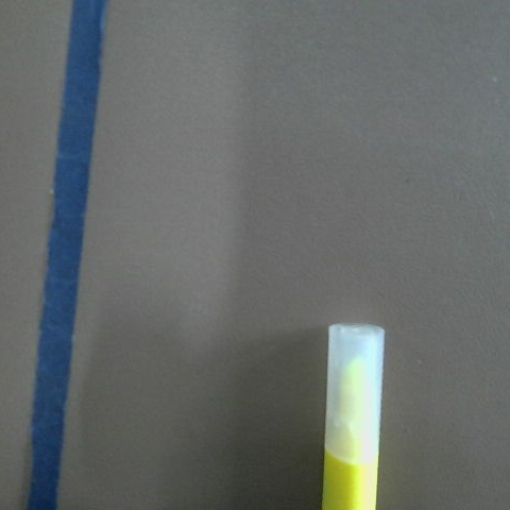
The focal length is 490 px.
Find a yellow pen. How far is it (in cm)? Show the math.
Position in the image: (355, 344)
Edge pixels: (326, 416), (379, 418)
Size in the image = √((379 − 326)² + (418 − 416)²) = 53 px
Physical size ≈ 1.6 cm
Depth = focal length × physical size / size in the image = 490 × 1.6 / 53 = 14.8 cm
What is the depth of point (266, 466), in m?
0.15
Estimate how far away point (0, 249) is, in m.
0.14
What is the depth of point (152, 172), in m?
0.14
